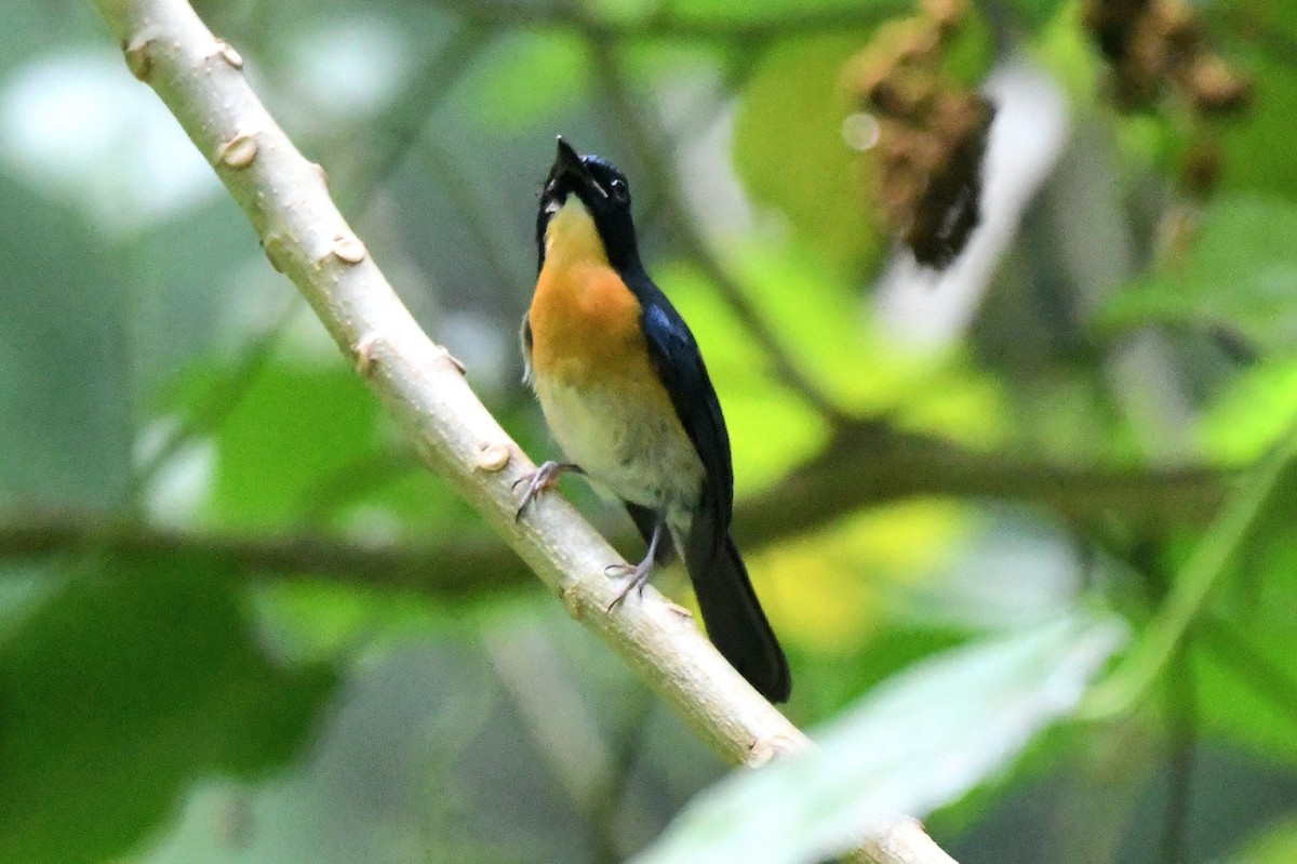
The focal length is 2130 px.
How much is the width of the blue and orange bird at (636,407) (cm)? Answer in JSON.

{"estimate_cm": 4.6}

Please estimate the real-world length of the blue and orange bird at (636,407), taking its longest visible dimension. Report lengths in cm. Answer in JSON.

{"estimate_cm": 13.5}

